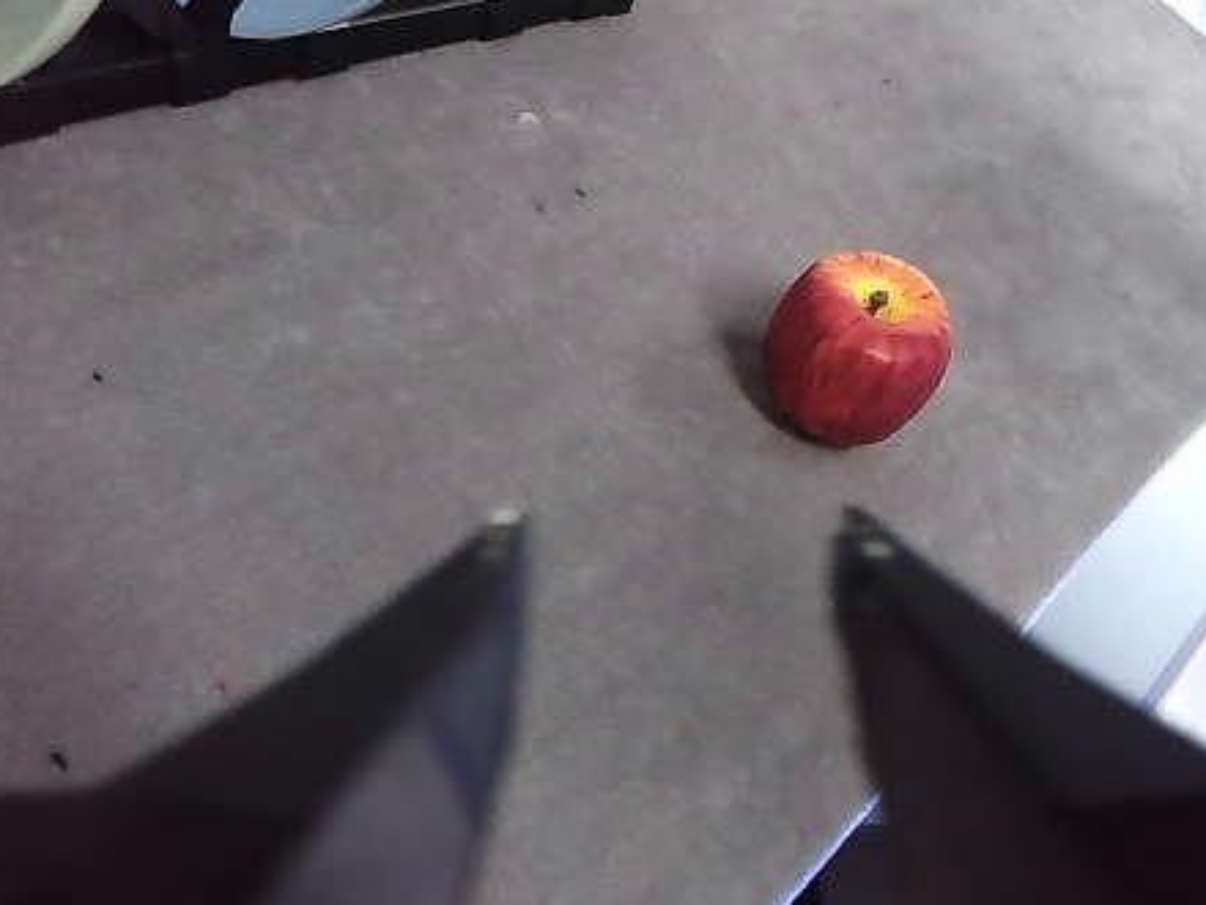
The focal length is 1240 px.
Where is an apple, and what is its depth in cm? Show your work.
Location: (862, 341)
Opposite edges: (801, 430), (912, 263)
Span in the image = √((912 − 801)² + (430 − 263)²) = 201 px
True span ≈ 8.1 cm
Distance = focal length × true span / span in the image = 1240 × 8.1 / 201 = 50.0 cm
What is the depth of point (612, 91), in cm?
60.1
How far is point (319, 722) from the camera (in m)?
0.087
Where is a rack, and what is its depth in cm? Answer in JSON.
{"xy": [154, 50], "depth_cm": 47.3}
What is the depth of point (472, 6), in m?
0.569
